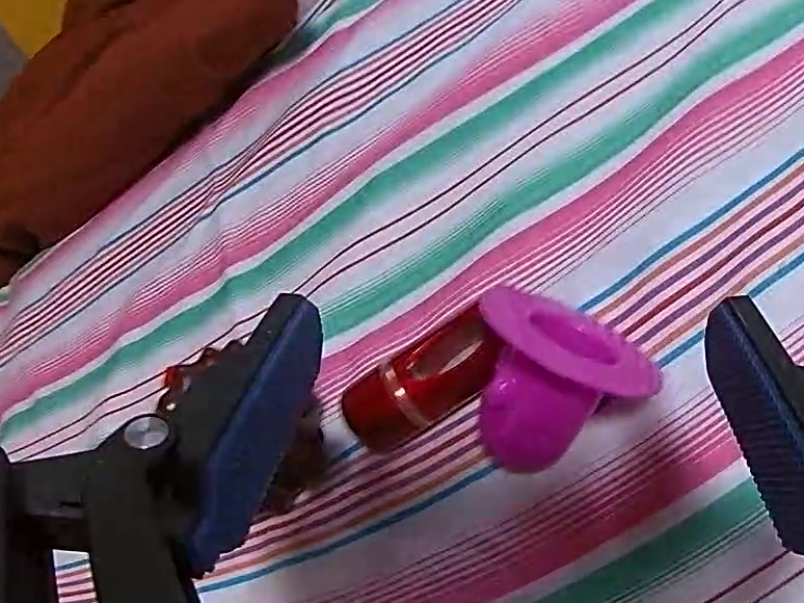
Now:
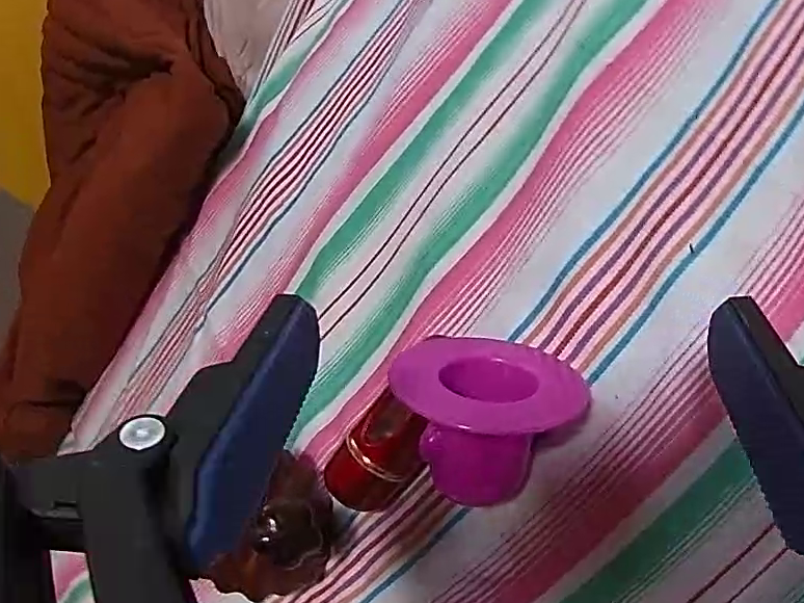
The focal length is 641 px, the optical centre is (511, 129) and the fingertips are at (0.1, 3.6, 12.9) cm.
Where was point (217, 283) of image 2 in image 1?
[239, 178]
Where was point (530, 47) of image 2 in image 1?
[651, 45]
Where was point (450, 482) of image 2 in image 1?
[504, 427]
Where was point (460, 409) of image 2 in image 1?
[556, 358]
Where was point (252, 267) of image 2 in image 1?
[288, 172]
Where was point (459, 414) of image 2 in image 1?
[555, 363]
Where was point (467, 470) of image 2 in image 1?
[531, 418]
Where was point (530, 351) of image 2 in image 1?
[598, 326]
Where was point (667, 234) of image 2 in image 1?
[762, 247]
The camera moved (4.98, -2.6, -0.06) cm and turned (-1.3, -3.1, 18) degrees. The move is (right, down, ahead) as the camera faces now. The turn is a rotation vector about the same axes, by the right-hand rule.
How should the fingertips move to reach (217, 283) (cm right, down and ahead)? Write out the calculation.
Match in image 1: (239, 178)
Lens distortion: too large to triangulate
Depth by eye ≈ 31.1 cm
Right of the camera ≈ -15.8 cm
Down from the camera ≈ 8.3 cm
Offset = (right, down, depth) - fingertips = (-15.8, 8.3, 31.1) - (0.1, 3.6, 12.9) = (-15.9, 4.7, 18.2) cm
Between the fingers? no
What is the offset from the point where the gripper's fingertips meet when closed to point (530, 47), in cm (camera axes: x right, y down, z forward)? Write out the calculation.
Match in image 1: (651, 45)
Lens distortion: small
With the camera's turn undone = (651, 45) rotated by (1.3, 3.1, -18) degrees = (652, -16)
Parallax in x = 652 - 530 = 122 px
Pixels from centre = 652 - 511 = 141 px
Depth = (focal length · move right - pixels from centre · move ahead) / parallax = (641 · 4.98 - 141 · (-0.06)) / 122 = (3192.18 - (-8.46)) / 122 = 3200.64 / 122 = 26.2 cm
Right of the camera = (x - centre x) · depth / focal length = (530 - 511) · 26.2 / 641 = 0.8 cm
Down from the camera = (y - centre y) · depth / focal length = (47 - 129) · 26.2 / 641 = -3.4 cm
Offset = (right, down, depth) - fingertips = (0.8, -3.4, 26.2) - (0.1, 3.6, 12.9) = (0.7, -7.0, 13.3) cm
Between the fingers? no
